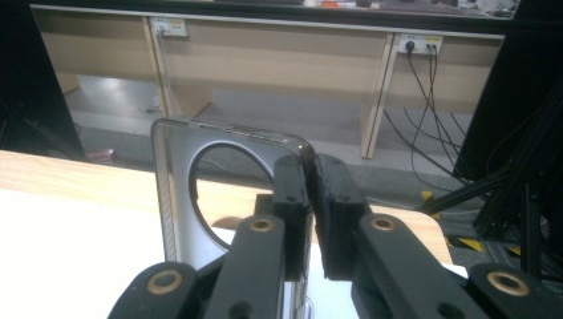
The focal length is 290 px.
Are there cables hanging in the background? Yes, dark cables hang there.
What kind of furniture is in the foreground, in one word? Table
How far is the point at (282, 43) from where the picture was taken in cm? 137.7 centimetres
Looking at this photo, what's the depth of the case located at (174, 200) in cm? 17.5 centimetres
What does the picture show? A black gripper is closed around the edge of an upright, clear-looking phone case with a dark ring on it, above a light wooden table.
